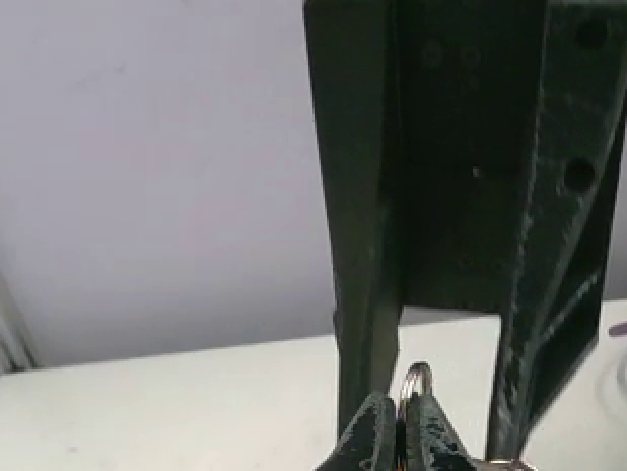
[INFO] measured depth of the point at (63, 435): 75 centimetres.
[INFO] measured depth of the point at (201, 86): 81 centimetres.
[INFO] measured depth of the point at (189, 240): 87 centimetres.
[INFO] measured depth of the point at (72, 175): 89 centimetres.
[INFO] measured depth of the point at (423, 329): 75 centimetres.
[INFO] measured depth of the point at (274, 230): 84 centimetres.
